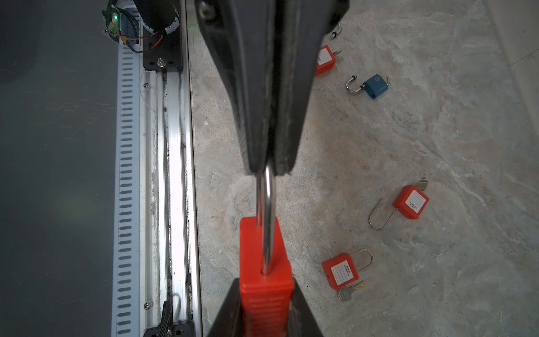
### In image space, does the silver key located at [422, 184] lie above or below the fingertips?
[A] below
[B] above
[B]

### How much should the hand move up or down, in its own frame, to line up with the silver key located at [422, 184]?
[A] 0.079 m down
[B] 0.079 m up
[A]

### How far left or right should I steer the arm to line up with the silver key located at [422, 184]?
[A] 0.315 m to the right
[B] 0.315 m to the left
[A]

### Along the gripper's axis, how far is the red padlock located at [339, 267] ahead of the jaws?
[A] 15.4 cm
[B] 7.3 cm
[A]

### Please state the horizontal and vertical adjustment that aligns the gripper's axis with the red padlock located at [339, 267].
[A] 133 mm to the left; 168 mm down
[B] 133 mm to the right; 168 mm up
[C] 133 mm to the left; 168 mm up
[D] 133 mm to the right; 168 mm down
[D]

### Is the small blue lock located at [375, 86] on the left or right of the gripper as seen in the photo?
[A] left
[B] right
[B]

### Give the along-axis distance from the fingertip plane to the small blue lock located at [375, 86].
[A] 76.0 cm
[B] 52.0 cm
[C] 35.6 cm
[C]

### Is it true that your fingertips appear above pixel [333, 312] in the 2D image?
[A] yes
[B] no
[A]

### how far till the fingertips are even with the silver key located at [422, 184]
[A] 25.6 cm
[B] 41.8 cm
[A]

